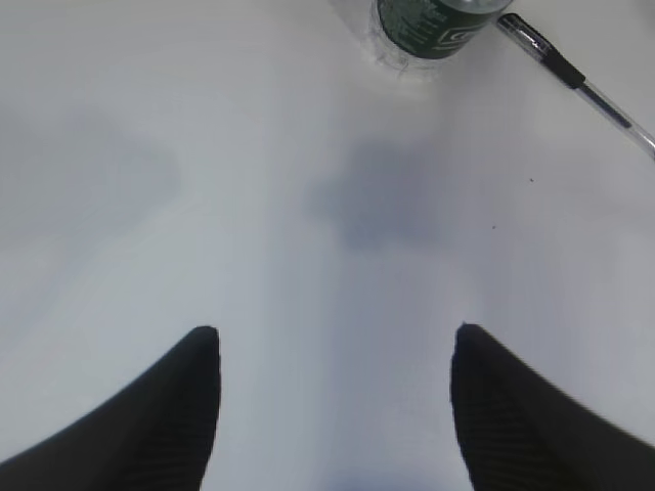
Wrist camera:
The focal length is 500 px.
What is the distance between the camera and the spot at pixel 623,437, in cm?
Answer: 7.6 cm.
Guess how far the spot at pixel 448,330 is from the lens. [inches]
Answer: 12.2 in.
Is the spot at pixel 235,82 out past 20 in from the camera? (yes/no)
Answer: No.
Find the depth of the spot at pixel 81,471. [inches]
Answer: 2.5 in.
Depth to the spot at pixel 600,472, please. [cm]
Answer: 6.5 cm.
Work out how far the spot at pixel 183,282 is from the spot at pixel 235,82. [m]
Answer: 0.120 m.
